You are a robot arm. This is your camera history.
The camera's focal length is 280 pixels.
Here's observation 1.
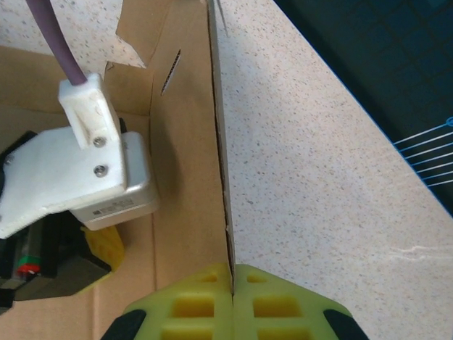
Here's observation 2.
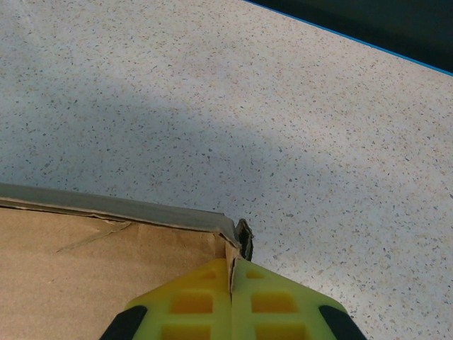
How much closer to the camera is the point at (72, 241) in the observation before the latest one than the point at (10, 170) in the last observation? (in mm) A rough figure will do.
117 mm
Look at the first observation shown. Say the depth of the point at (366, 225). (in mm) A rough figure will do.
400 mm
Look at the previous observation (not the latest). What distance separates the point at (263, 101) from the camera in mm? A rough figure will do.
371 mm
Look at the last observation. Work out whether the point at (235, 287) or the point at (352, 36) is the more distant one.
the point at (352, 36)
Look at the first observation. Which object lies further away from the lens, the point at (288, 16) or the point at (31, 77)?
the point at (288, 16)
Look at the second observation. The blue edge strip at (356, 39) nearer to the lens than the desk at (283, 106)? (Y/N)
N
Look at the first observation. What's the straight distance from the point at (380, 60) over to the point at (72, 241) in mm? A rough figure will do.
471 mm
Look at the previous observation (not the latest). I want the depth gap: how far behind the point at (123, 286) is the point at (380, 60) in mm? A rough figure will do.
203 mm
